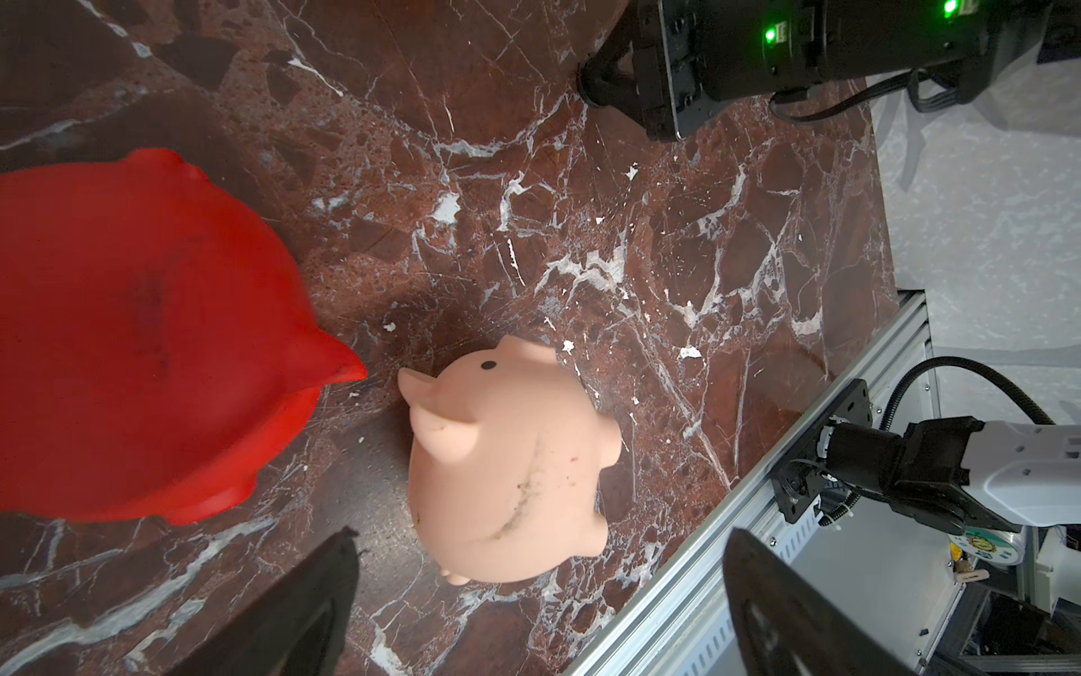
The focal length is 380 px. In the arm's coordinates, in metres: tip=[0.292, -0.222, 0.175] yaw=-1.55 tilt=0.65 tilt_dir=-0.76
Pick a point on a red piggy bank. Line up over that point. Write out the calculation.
Red piggy bank: pixel (134, 350)
Going straight down, the gripper lands at: (454, 458)
Gap right in the picture ~ -0.096 m
Gap up in the picture ~ 0.047 m
Picture right, in the arm's axes = (cos(yaw), sin(yaw)) = (cos(-1.55), sin(-1.55)) = (0.021, -1.000)
Picture up, in the arm's axes = (-sin(yaw), cos(yaw)) = (1.000, 0.021)
Move = gap right * picture right + gap up * picture up = -0.096 * (0.021, -1.000) + 0.047 * (1.000, 0.021) = (0.045, 0.097) m
Goal = tip + move = (0.292, -0.222) + (0.045, 0.097) = (0.337, -0.125) m
Length of the move = sqrt(0.045**2 + 0.097**2) = 0.107 m
Lined up before moving (within 0.02 m)? 0.107 >= 0.02, so no
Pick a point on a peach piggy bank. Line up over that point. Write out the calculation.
Peach piggy bank: pixel (509, 479)
Going straight down, the gripper lands at: (454, 458)
Gap right in the picture ~ 0.022 m
Gap up in the picture ~ -0.009 m
Picture right, in the arm's axes = (cos(yaw), sin(yaw)) = (cos(-1.55), sin(-1.55)) = (0.021, -1.000)
Picture up, in the arm's axes = (-sin(yaw), cos(yaw)) = (1.000, 0.021)
Move = gap right * picture right + gap up * picture up = 0.022 * (0.021, -1.000) + (-0.009) * (1.000, 0.021) = (-0.009, -0.022) m
Goal = tip + move = (0.292, -0.222) + (-0.009, -0.022) = (0.283, -0.244) m
Length of the move = sqrt((-0.009)**2 + (-0.022)**2) = 0.024 m
Lined up before moving (within 0.02 m)? 0.024 >= 0.02, so no
